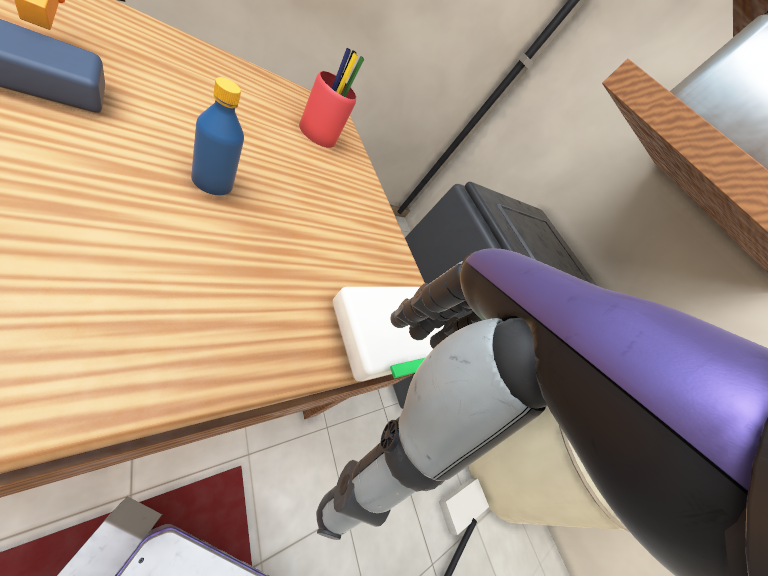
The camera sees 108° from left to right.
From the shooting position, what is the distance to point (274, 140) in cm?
68.3

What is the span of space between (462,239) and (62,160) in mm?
1026

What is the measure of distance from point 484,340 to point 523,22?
1.900m

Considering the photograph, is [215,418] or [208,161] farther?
[208,161]

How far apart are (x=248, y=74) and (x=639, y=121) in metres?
1.025

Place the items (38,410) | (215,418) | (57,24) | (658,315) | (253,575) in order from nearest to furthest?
(658,315)
(38,410)
(215,418)
(57,24)
(253,575)

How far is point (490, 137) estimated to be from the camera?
1.754 meters

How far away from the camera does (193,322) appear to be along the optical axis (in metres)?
0.381

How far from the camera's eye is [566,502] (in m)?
1.085

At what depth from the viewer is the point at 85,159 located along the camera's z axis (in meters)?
0.416

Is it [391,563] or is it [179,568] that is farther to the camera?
[391,563]

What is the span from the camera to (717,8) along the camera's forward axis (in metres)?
1.040

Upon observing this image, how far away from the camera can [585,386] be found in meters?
0.085

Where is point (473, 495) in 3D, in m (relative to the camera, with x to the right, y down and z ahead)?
(0.416, 0.964, 1.305)

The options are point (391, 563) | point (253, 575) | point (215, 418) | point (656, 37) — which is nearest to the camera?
point (215, 418)

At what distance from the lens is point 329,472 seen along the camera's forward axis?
107.7cm

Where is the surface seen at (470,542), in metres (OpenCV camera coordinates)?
(0.380, 1.117, 1.233)

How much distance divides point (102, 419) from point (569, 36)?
7.137 feet

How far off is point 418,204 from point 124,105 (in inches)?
75.70

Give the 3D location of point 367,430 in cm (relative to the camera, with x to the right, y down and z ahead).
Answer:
(-7.3, 63.1, 124.4)

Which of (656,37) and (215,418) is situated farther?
(656,37)

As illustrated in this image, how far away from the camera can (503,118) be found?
5.536ft

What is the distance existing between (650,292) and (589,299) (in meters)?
1.506
